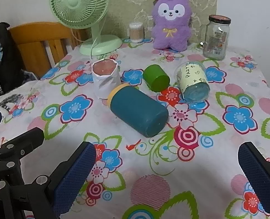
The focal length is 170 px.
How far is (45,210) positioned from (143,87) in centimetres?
38.1

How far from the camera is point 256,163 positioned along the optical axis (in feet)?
0.236

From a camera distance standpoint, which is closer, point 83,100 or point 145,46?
point 83,100

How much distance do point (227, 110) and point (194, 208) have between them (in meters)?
0.222

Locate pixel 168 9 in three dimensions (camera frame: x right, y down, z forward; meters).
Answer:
(0.101, -0.336, 0.489)

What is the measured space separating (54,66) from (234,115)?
58.8cm

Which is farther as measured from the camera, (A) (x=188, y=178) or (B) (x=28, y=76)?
(B) (x=28, y=76)

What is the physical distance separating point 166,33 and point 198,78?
27.8 centimetres

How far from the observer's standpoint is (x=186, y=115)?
0.334 m

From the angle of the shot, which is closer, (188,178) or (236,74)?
(188,178)

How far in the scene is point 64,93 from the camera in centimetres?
43.4

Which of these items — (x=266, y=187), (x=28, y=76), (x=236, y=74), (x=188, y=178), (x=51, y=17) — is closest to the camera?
(x=266, y=187)

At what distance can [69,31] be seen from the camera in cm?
68.7

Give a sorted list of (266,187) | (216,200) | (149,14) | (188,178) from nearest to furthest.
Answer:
(266,187) < (216,200) < (188,178) < (149,14)

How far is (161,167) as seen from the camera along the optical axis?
259 mm

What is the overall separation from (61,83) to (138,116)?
1.000ft

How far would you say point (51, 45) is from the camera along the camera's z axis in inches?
30.79

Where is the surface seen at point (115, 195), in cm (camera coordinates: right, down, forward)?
(-3.5, 13.0, 23.3)

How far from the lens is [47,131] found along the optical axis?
0.341 metres

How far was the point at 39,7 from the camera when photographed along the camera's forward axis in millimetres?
667

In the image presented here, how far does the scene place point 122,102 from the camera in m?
0.308

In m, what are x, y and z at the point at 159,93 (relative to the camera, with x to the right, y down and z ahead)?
(0.059, -0.038, 0.396)

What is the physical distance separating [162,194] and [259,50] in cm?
66.8
